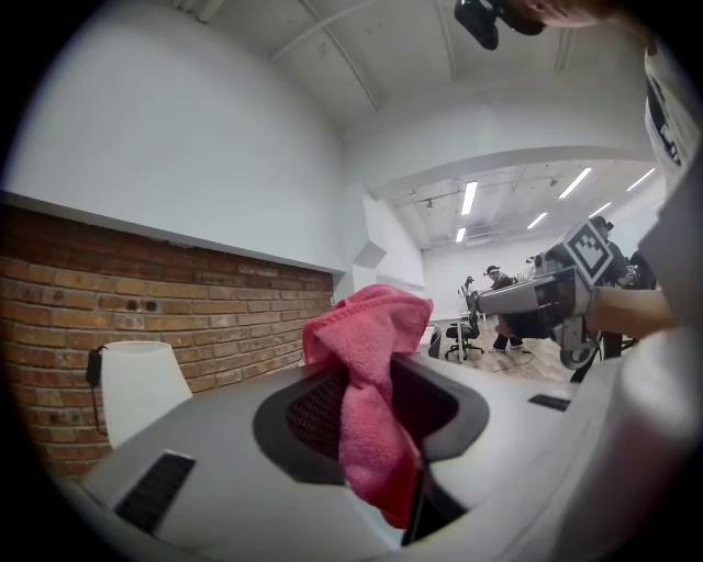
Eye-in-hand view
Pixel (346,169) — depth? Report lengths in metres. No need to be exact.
~1.36 m
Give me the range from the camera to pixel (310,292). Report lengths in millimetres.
~1022 mm
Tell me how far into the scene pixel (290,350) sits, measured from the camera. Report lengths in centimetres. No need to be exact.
~80 cm
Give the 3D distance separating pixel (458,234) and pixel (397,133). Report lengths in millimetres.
~3999 mm
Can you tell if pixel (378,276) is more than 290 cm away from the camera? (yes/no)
no
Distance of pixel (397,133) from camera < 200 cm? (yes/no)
yes
